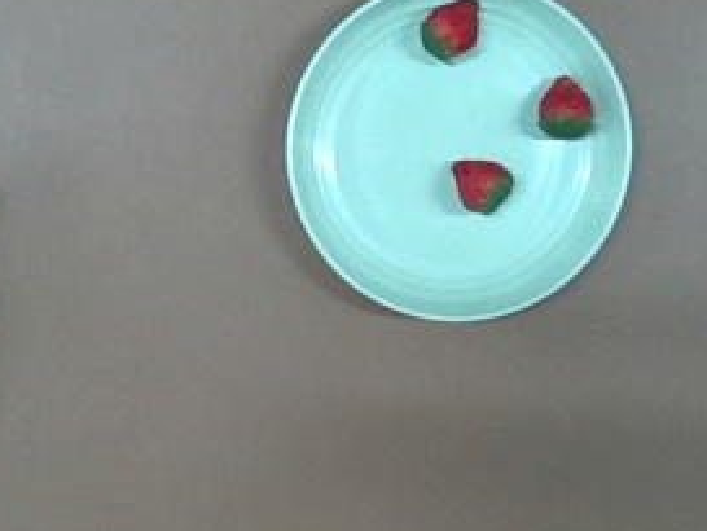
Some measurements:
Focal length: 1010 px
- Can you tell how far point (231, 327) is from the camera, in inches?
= 24.0
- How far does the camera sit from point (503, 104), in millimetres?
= 605
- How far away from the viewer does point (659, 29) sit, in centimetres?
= 61.3
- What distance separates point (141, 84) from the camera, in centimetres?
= 59.0
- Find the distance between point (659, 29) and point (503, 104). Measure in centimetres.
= 10.3
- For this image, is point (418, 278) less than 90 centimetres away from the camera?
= yes
